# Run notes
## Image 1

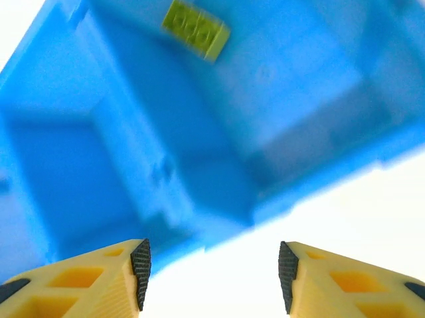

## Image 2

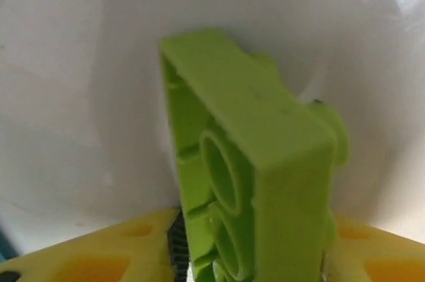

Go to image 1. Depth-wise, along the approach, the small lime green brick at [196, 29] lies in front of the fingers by 8 inches.
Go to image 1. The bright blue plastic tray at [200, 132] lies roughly 5 inches from the fingertips.
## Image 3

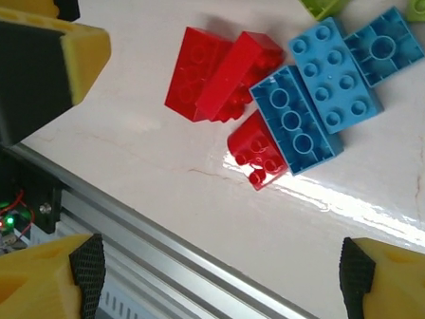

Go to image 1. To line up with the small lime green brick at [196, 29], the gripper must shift left.
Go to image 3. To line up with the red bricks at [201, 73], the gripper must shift left.
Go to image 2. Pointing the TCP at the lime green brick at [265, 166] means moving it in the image up.
